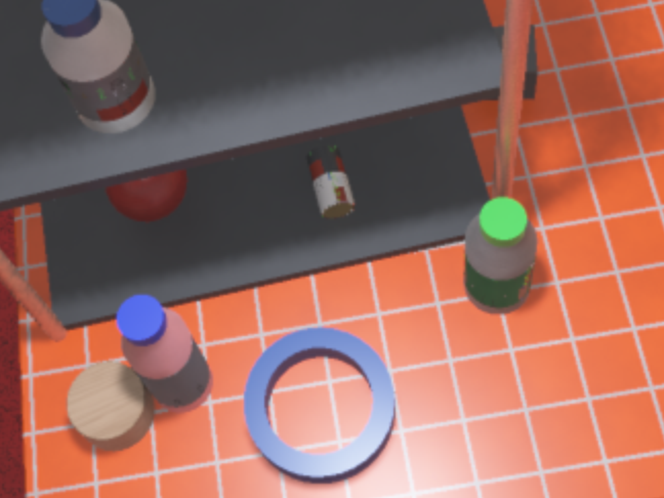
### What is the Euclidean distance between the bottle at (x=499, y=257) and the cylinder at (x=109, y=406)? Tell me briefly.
The estimated distance from the cylinder at (x=109, y=406) to the bottle at (x=499, y=257) is 29.1cm.

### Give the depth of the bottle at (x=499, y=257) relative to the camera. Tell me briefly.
From the viewpoint of this photo, the bottle at (x=499, y=257) is 81.6cm away.

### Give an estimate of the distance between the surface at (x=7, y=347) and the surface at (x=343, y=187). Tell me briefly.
The surface at (x=343, y=187) lies at a distance from the surface at (x=7, y=347) of about 104.3cm.

